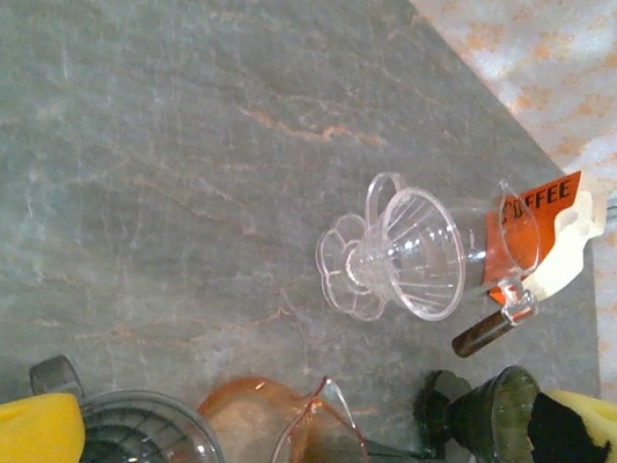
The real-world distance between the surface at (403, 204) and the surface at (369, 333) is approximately 5.0in.
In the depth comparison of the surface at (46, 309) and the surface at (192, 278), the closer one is the surface at (46, 309).
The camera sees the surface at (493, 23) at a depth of 24.5in.
